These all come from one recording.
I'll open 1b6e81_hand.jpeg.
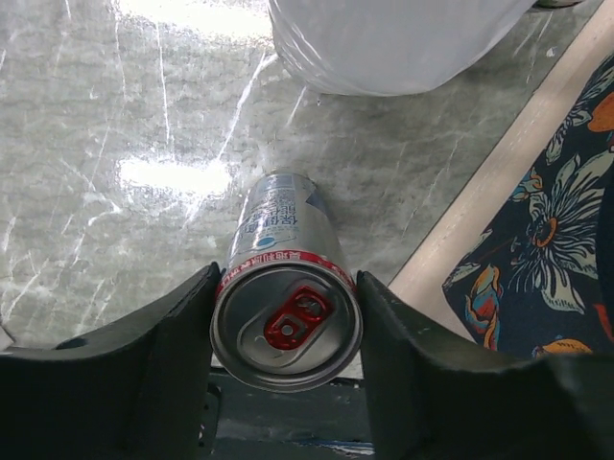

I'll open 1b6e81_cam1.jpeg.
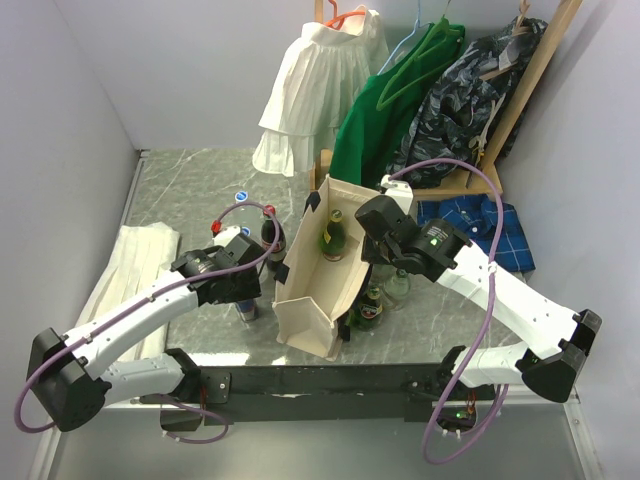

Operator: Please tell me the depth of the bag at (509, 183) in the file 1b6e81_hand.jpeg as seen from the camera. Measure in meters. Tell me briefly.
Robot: 0.236 metres or so.
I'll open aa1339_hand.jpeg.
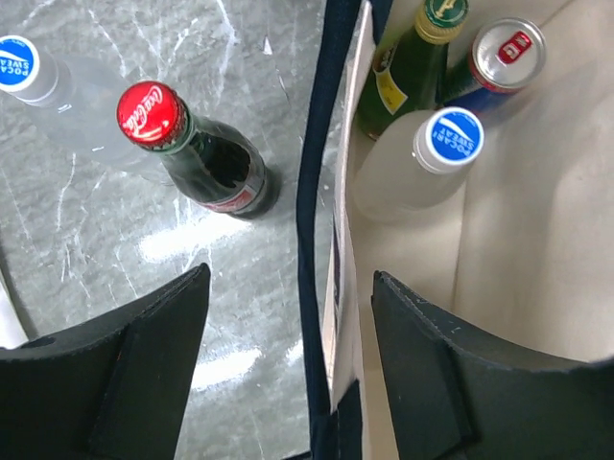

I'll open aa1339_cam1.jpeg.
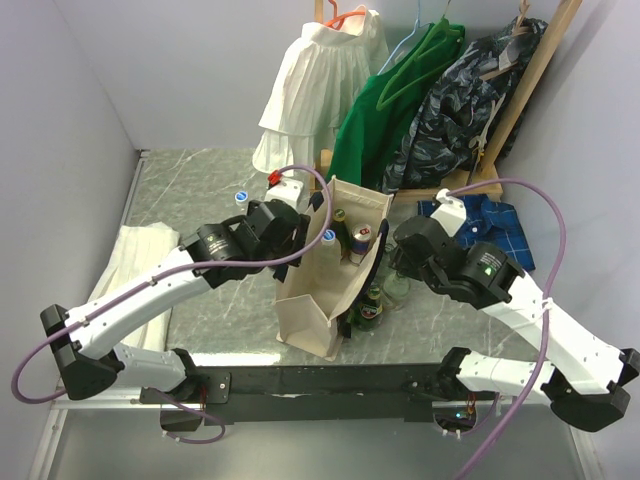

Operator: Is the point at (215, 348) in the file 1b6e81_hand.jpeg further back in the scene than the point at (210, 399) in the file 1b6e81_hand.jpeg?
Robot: Nope
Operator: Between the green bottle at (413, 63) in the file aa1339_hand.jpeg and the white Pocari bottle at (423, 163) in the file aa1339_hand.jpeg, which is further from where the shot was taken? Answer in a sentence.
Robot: The green bottle is deeper.
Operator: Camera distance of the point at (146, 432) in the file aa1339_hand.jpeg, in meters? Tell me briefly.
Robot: Roughly 0.093 metres.
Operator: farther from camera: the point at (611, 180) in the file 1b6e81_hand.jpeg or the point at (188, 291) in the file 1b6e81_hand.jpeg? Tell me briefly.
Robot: The point at (611, 180) in the file 1b6e81_hand.jpeg, I'd say.
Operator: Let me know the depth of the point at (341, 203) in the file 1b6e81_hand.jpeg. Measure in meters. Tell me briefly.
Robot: Maybe 0.250 metres.
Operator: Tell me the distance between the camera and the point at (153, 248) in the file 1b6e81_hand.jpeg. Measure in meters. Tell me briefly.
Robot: 0.253 metres or so.
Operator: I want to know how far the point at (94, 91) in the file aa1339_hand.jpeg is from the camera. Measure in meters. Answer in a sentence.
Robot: The point at (94, 91) in the file aa1339_hand.jpeg sits about 0.235 metres away.
